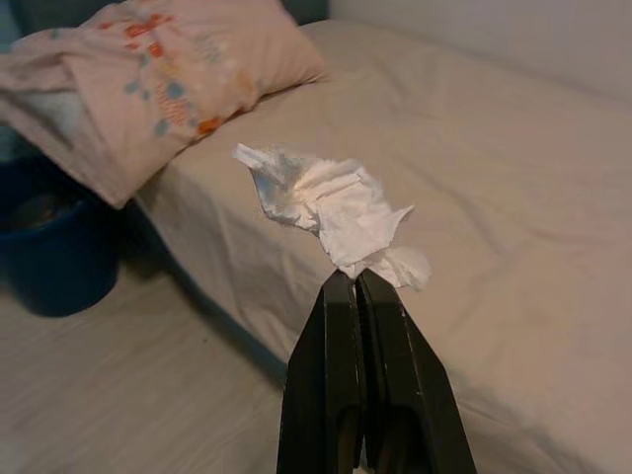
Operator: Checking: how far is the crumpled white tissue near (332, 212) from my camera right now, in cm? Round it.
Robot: 12
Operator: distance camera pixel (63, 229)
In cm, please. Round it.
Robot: 84
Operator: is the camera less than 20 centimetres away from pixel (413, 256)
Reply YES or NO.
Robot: YES.
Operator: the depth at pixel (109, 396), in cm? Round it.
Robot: 85
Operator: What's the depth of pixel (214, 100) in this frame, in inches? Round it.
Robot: 30
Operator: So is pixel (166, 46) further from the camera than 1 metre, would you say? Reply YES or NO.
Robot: NO.
